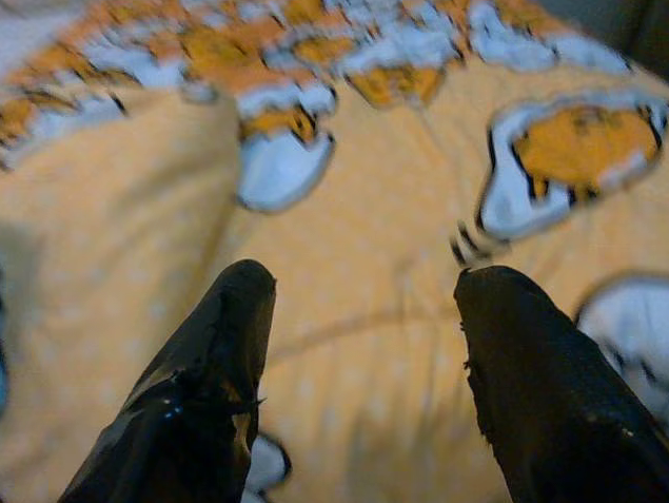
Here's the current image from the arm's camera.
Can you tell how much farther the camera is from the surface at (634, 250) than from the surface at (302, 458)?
0.056 metres
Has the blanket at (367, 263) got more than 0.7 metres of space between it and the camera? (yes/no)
No
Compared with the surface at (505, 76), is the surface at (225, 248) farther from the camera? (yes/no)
No
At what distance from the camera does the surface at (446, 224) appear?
0.353 metres
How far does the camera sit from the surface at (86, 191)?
0.330 metres
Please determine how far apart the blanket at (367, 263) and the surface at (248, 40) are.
0.581 metres
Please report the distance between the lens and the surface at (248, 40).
0.736 metres
